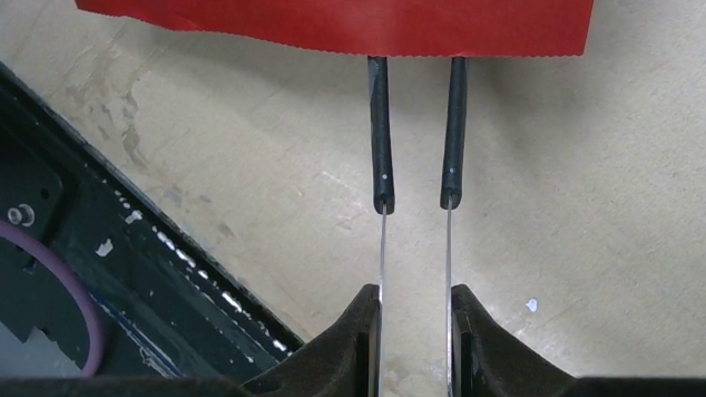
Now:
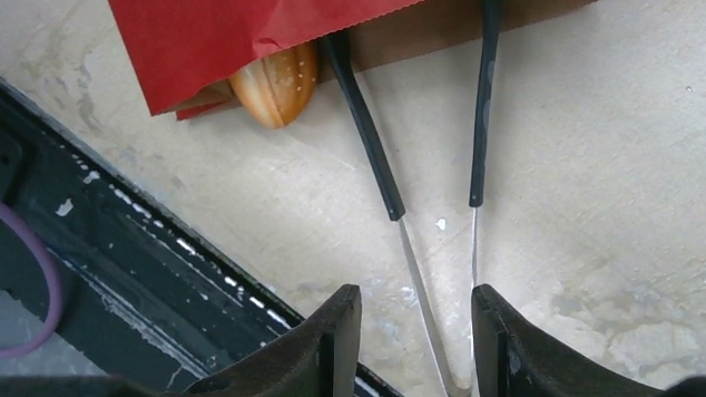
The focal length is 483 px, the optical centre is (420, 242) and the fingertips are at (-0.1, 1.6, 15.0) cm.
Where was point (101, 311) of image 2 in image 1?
[139, 364]
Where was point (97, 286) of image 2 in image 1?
[135, 335]
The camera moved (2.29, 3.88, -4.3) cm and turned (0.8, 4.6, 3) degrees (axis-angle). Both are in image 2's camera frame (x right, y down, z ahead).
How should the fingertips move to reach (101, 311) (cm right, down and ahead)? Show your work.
In image 1: (139, 364)
Lens distortion: small
Without the rotation = (139, 364) rotated by (-0.8, -4.6, -3) degrees = (91, 394)
Disparity in y = 394 − 311 = 83 px
Pixels from centre = 394 − 242 = 152 px
Depth = (focal length × move down − pixels from centre × move ahead) / disparity = (483 × 3.88 − 152 × (-4.3)) / 83 = (1874.04 − (-653.6)) / 83 = 2527.64 / 83 = 30.5 cm
Right of the camera ≈ -20.5 cm
Down from the camera ≈ 4.4 cm
Offset = (right, down, depth) − fingertips = (-20.5, 4.4, 30.5) − (-0.1, 1.6, 15.0) = (-20.4, 2.8, 15.5) cm
Between the fingers? no
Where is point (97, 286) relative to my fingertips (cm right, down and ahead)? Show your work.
In image 1: (135, 335)
Lens distortion: small
Without the rotation = (135, 335) rotated by (-0.8, -4.6, -3) degrees = (85, 364)
Disparity in y = 364 − 286 = 78 px
Pixels from centre = 364 − 242 = 122 px
Depth = (focal length × move down − pixels from centre × move ahead) / disparity = (483 × 3.88 − 122 × (-4.3)) / 78 = (1874.04 − (-524.6)) / 78 = 2398.64 / 78 = 30.8 cm
Right of the camera ≈ -20.9 cm
Down from the camera ≈ 2.8 cm
Offset = (right, down, depth) − fingertips = (-20.9, 2.8, 30.8) − (-0.1, 1.6, 15.0) = (-20.8, 1.2, 15.8) cm
Between the fingers? no
